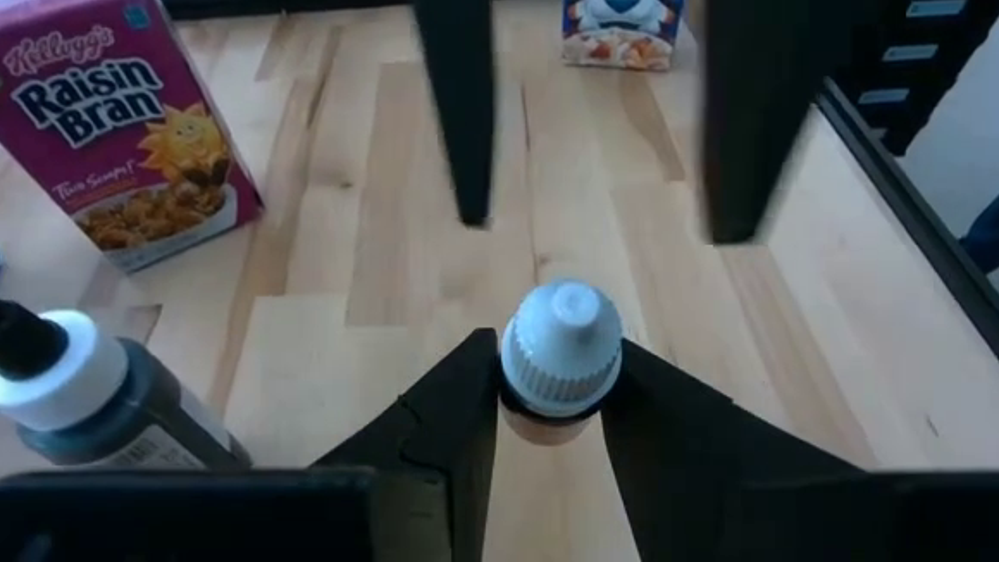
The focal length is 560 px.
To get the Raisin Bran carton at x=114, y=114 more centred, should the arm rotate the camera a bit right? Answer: No.
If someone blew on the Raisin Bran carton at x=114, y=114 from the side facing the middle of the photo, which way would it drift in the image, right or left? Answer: Left.
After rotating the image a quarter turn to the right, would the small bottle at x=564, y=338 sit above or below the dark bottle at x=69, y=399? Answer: Below.
